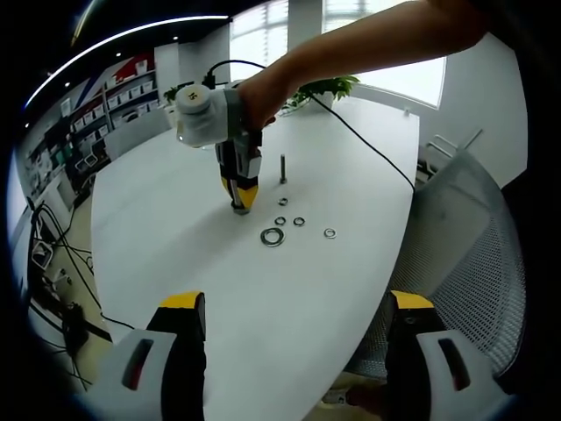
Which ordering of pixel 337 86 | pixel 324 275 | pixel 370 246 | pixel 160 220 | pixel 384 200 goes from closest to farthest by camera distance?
pixel 324 275, pixel 370 246, pixel 160 220, pixel 384 200, pixel 337 86

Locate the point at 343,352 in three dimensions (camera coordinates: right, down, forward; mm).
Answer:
(57, 148, 152)

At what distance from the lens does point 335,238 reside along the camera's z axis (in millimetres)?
272

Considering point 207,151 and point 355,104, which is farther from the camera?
point 355,104

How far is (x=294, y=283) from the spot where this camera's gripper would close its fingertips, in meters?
0.106

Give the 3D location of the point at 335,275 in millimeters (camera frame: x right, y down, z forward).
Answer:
(59, 80, 226)

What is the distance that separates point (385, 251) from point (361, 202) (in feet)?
0.382

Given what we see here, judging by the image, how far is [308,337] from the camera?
0.168m

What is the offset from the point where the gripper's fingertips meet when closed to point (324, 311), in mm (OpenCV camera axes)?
(37, 54, 75)

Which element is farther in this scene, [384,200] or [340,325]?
[384,200]

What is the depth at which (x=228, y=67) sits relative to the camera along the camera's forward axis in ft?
9.846

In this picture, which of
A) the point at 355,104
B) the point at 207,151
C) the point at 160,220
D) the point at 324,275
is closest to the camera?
the point at 324,275

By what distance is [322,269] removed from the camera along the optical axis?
0.763ft

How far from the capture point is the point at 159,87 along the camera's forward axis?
9.507 feet

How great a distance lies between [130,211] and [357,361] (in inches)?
19.93

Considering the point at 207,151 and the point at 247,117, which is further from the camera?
the point at 207,151

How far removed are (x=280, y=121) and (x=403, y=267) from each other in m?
0.746

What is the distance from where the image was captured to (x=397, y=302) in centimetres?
8.5

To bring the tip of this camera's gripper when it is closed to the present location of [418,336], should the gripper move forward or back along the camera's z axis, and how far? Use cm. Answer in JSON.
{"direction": "back", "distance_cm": 6.1}

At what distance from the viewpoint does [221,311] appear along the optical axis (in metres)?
0.187

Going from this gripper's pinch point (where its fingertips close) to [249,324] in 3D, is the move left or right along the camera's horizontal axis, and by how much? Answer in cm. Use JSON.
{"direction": "left", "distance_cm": 4.8}

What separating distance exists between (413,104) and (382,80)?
555 mm

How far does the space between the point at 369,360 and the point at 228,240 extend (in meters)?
0.248

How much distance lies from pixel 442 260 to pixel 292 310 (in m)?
0.224

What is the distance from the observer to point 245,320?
0.595 ft

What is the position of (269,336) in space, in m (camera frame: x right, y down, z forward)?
(-0.022, 0.132, 0.169)

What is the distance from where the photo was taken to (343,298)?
0.201 metres
